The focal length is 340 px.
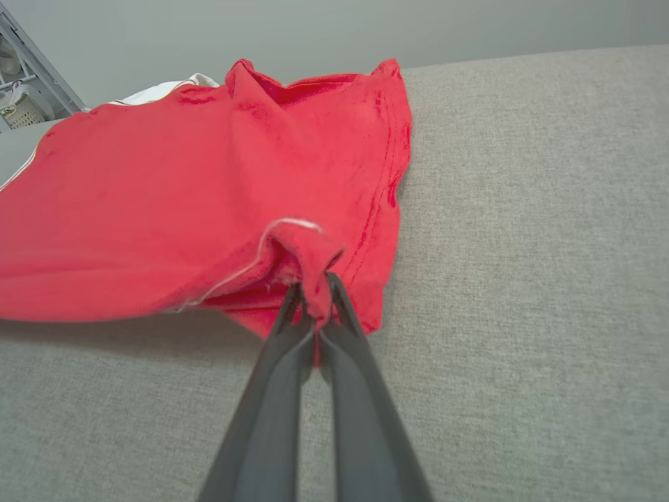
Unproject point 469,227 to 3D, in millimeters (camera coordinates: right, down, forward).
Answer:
(70, -12, 187)

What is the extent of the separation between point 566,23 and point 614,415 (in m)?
0.426

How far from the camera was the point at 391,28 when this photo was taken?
16.71 inches

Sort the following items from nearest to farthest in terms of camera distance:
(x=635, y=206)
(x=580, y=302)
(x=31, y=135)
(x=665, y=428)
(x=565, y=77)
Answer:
(x=665, y=428), (x=580, y=302), (x=635, y=206), (x=565, y=77), (x=31, y=135)

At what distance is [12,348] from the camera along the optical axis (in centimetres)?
19.6

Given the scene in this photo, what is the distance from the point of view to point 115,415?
0.161m

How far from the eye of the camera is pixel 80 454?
154 millimetres

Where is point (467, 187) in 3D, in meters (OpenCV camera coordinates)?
(0.076, -0.036, 0.203)

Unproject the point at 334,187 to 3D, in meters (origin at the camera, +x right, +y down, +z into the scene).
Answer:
(-0.001, -0.037, 0.199)

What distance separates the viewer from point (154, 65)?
54.8cm

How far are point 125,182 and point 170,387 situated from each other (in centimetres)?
16.9

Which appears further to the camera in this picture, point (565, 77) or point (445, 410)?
point (565, 77)

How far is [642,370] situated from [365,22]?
44.5cm

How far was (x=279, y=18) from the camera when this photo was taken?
17.37 inches

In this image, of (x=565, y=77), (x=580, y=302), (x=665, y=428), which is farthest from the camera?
(x=565, y=77)

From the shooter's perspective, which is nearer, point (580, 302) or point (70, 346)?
point (580, 302)

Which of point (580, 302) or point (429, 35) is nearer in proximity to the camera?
point (580, 302)

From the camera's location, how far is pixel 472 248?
7.10 inches

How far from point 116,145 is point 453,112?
11.01 inches

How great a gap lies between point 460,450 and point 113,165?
1.005 ft

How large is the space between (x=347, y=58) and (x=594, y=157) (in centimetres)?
36.2

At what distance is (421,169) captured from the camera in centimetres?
21.7

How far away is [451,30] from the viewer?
413mm
